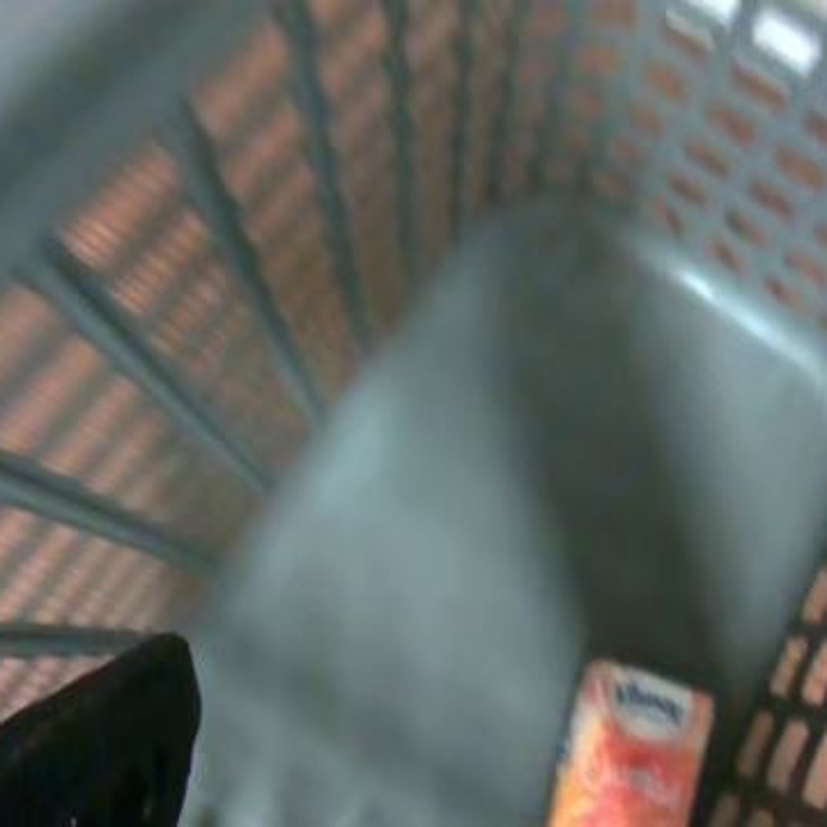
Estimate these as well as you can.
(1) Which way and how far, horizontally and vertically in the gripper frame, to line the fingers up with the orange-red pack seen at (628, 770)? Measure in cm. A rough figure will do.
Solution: It's 4 cm to the right and 19 cm down.
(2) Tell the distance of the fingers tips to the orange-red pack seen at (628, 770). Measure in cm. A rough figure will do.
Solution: 24 cm from the fingertips.
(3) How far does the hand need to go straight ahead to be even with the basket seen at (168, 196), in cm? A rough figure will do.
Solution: About 9 cm, forward only.
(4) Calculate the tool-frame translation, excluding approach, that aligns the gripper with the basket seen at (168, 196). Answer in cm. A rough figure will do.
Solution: The alignment correction needed for the basket seen at (168, 196) in the gripper frame is 7 cm to the left and 4 cm up.
